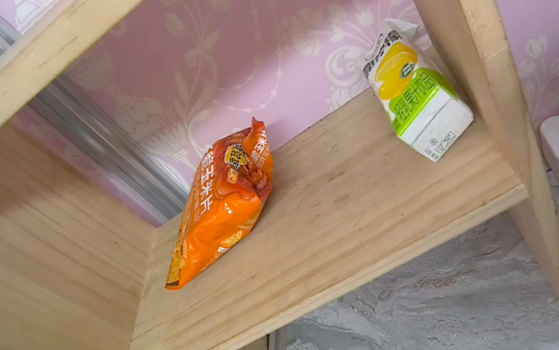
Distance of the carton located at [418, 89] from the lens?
Roughly 29.3 centimetres
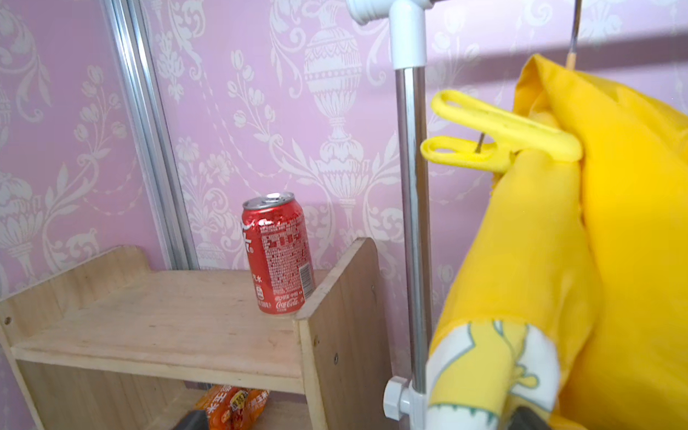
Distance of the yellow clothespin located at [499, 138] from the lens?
Roughly 14.8 centimetres
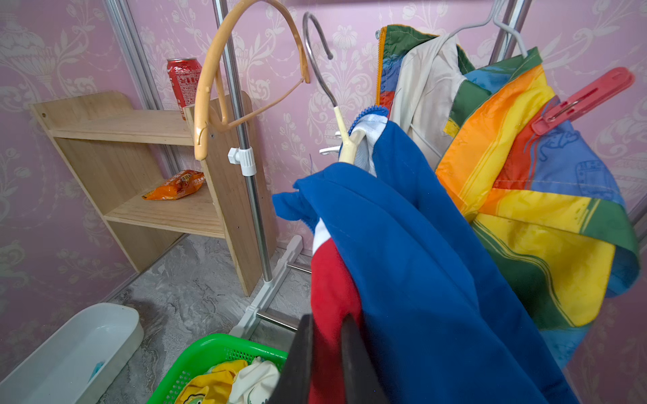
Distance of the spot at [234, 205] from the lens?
Roughly 53.2 centimetres
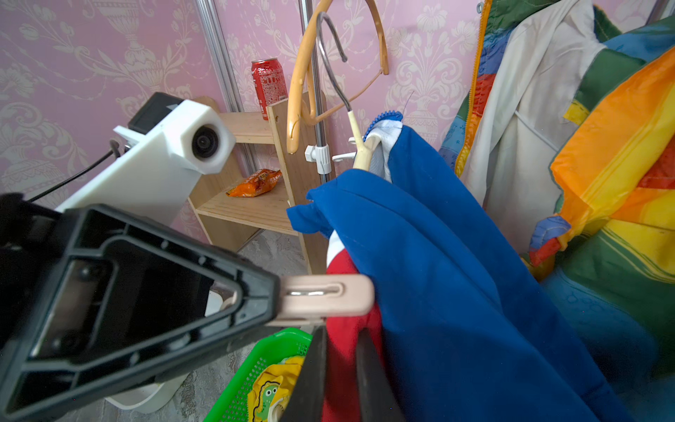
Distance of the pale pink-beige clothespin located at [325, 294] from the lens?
Roughly 8.9 centimetres
